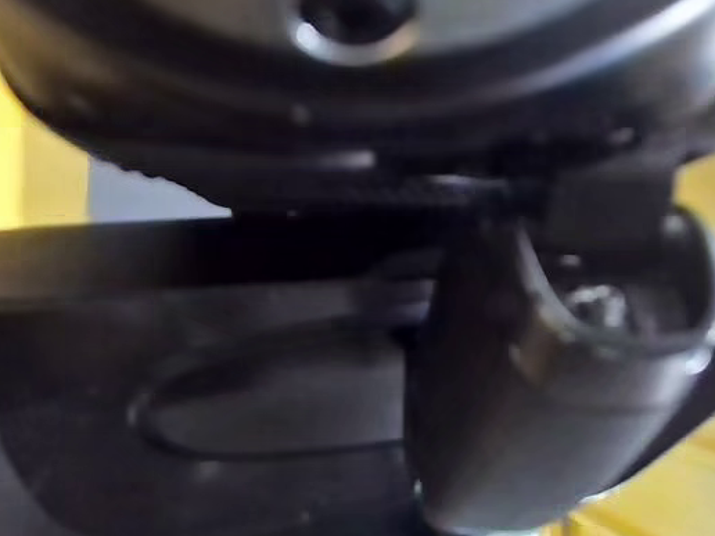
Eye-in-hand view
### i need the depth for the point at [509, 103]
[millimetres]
Along the camera's viewing axis, the point at [509, 103] is 46 mm out.

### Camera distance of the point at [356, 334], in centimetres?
In camera coordinates, the point at [356, 334] has a depth of 9 cm.

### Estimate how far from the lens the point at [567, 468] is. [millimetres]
The distance between the lens and the point at [567, 468] is 67 mm.

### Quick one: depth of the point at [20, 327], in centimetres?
Looking through the camera, the point at [20, 327] is about 8 cm away.

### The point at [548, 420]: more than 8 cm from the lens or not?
Nope

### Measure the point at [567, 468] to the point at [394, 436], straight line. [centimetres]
In the real scene, the point at [567, 468] and the point at [394, 436] are separated by 4 cm, point to point.

